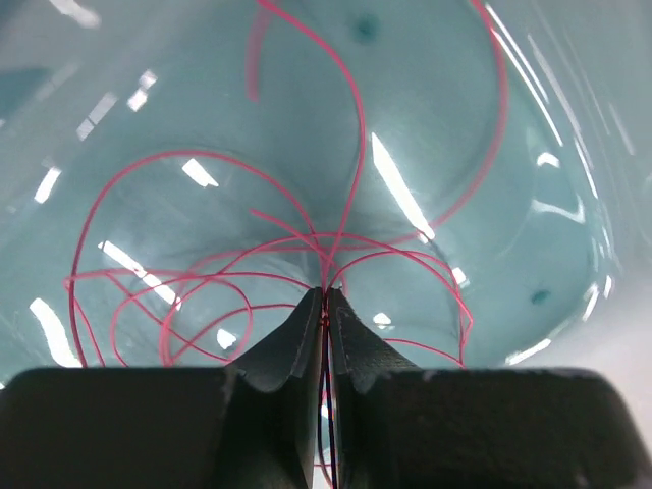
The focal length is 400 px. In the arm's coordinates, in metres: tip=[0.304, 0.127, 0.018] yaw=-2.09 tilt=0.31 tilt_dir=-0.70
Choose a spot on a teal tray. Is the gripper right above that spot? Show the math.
Teal tray: pixel (489, 122)
Where the gripper would land: (322, 280)
Offset right in the image ≈ 0.054 m
Offset up in the image ≈ 0.061 m
Image right, in the arm's axes = (cos(yaw), sin(yaw)) = (cos(-2.09), sin(-2.09)) = (-0.496, -0.868)
Image up, in the arm's axes = (-sin(yaw), cos(yaw)) = (0.868, -0.496)
Move = offset right × image right + offset up × image up = 0.054 × (-0.496, -0.868) + 0.061 × (0.868, -0.496) = (0.026, -0.077) m
Goal = tip + move = (0.304, 0.127) + (0.026, -0.077) = (0.330, 0.050) m
Length of the move = √(0.026² + (-0.077)²) = 0.081 m
Lined up (within 0.02 m)? 0.081 ≥ 0.02, so no
